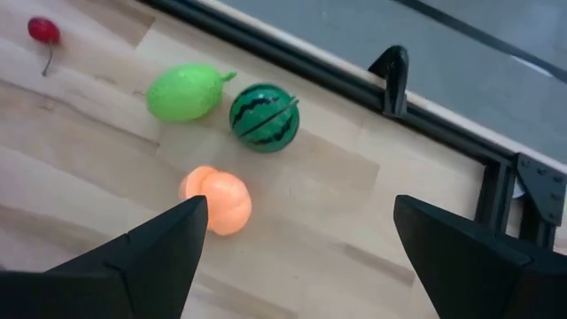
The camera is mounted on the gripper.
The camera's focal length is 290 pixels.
<question>To set a cup at the far left of the pair in the image, next to which object should it go, the cherry located at x=42, y=27 or the light green fruit located at x=183, y=94?</question>
<answer>the cherry</answer>
<question>For the light green fruit located at x=183, y=94 to be kept by the crop, which half of the frame should be trimmed off, left or right?</question>
<answer>right</answer>
<question>Which side of the cherry located at x=42, y=27 is the midpoint between the cherry located at x=42, y=27 and the striped watermelon ball located at x=264, y=112, right or left?</question>
<answer>right</answer>
